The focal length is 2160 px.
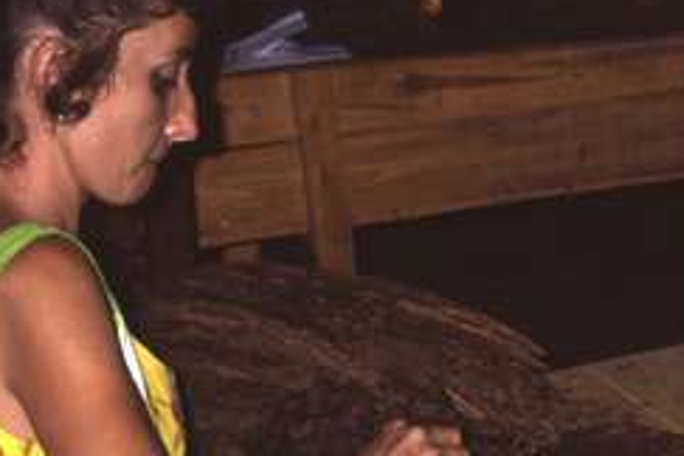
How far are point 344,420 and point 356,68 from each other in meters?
2.22

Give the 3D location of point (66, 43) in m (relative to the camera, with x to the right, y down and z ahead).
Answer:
(-0.35, -0.23, 2.78)

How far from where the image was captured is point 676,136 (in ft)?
19.8

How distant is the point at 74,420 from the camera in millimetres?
2544

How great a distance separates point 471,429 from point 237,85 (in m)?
2.16

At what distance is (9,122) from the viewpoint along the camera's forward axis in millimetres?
2836

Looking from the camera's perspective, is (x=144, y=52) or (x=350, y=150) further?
(x=350, y=150)

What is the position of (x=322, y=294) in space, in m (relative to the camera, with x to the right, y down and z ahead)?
(-0.04, 0.13, 4.24)

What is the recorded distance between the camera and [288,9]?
6.31 meters

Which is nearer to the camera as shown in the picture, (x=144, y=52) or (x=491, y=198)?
(x=144, y=52)

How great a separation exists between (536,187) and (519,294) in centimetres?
187

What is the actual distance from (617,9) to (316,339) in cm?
243

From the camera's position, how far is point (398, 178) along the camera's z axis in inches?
231

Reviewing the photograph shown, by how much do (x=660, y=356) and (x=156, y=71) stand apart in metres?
1.69

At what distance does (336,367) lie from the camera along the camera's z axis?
13.0ft

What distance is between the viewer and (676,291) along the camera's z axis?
7678mm

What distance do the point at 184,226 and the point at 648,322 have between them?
2335 millimetres

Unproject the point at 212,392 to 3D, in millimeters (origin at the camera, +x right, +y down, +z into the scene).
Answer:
(-236, 301, 3971)

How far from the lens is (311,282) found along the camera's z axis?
4307mm

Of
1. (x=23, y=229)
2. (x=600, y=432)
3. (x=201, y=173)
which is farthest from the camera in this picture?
(x=201, y=173)

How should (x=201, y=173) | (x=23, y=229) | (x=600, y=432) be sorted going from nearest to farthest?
(x=23, y=229) < (x=600, y=432) < (x=201, y=173)

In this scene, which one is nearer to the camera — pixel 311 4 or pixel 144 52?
pixel 144 52

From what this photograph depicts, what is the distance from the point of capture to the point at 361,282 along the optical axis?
4.28 m
